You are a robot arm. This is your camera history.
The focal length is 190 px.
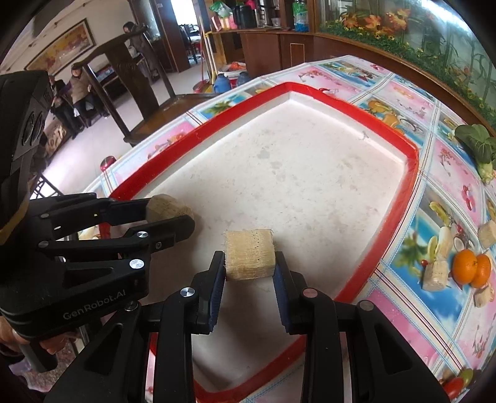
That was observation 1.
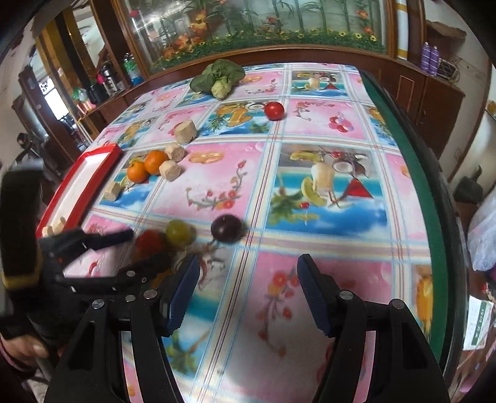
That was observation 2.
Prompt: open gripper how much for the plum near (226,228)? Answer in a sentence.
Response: The plum near (226,228) is approximately 28 mm in width.

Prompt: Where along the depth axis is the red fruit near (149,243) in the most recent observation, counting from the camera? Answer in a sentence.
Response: The depth of the red fruit near (149,243) in the most recent observation is 160 mm.

